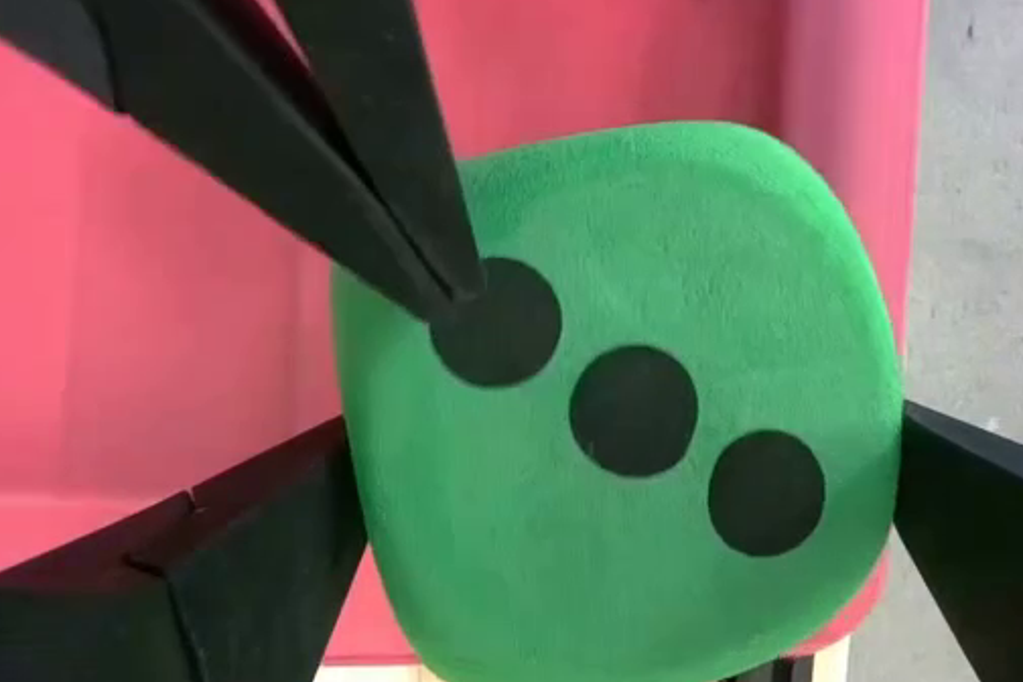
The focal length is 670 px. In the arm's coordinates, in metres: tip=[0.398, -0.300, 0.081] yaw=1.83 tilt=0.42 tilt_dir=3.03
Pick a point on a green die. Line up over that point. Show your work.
Green die: at (626, 413)
Where the gripper would land: (647, 440)
Gap right in the picture ≈ -0.008 m
Gap up in the picture ≈ 0.006 m
Picture right, in the arm's axes = (cos(yaw), sin(yaw)) = (cos(1.83), sin(1.83)) = (-0.256, 0.967)
Picture up, in the arm's axes = (-sin(yaw), cos(yaw)) = (-0.967, -0.256)
Move = gap right × picture right + gap up × picture up = -0.008 × (-0.256, 0.967) + 0.006 × (-0.967, -0.256) = (-0.004, -0.009) m
Target = tip + move = (0.398, -0.300) + (-0.004, -0.009) = (0.394, -0.309) m
Distance to move = √((-0.004)² + (-0.009)²) = 0.010 m
Lined up already (within 0.02 m)? 0.010 < 0.02, so yes
